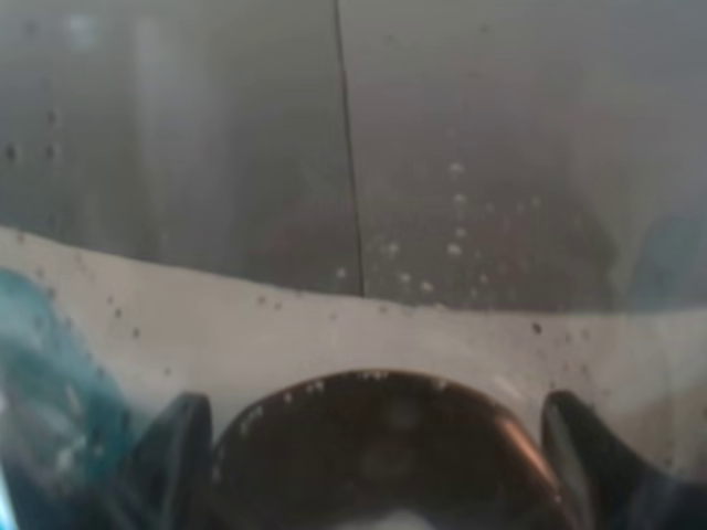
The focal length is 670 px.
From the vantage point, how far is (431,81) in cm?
45.8

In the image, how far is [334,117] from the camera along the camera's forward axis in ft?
1.558

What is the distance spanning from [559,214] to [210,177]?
249mm

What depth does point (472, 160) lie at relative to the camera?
47.1 centimetres

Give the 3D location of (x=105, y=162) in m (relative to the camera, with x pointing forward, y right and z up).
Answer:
(0.508, -0.188, 0.078)

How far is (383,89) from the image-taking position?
1.516ft

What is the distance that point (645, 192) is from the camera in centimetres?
44.4

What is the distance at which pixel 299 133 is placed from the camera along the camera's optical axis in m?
0.481

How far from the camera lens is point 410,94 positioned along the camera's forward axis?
18.21 inches

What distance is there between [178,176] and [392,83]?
6.74 inches

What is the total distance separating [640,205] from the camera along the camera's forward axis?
0.443 meters

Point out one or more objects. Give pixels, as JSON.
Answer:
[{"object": "bottle", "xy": [44, 381]}]

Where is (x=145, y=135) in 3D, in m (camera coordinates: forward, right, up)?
(0.499, -0.155, 0.097)

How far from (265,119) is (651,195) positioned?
265mm

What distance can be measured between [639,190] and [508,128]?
94mm
